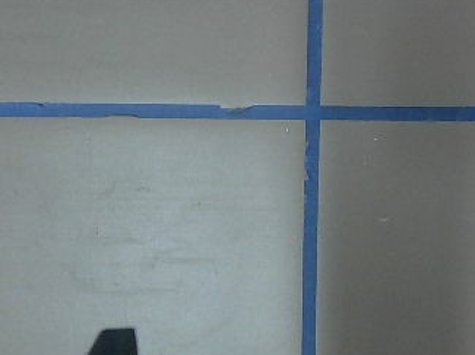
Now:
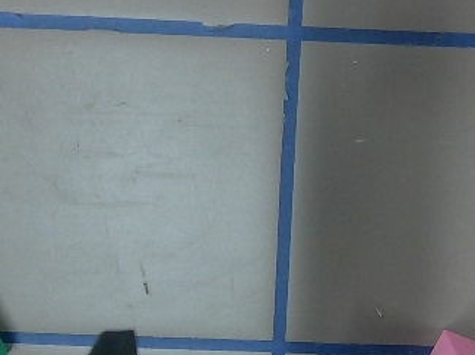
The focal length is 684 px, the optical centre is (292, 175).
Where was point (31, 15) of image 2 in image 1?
[51, 104]
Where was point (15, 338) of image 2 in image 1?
out of view
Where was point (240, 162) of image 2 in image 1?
[261, 246]
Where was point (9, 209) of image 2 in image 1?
[27, 299]
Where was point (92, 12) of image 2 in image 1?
[111, 99]
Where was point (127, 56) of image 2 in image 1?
[146, 141]
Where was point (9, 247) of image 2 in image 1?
[27, 339]
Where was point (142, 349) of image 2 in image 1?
out of view
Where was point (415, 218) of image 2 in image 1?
[446, 300]
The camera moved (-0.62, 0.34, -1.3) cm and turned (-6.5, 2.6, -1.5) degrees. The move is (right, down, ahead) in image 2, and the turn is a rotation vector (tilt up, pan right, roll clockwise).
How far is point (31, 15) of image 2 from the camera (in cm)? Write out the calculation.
Match in image 1: (51, 104)
Lens distortion: small
With the camera's turn undone = (51, 104) rotated by (6.5, -2.6, 1.5) degrees = (14, 15)
Shift in x = 14 - 31 = -17 px
Pixels from centre = 14 - 292 = -278 px
Depth = (focal length * move right - pixels from centre * move ahead) / shift = (684 * (-0.62) - (-278) * (-1.3)) / (-17) = (-424.08 - 361.4) / (-17) = -785.48 / (-17) = 46.2 cm
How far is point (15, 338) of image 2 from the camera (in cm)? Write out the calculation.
Match in image 1: out of view, so can't triangulate
Estimated depth ≈ 52.6 cm
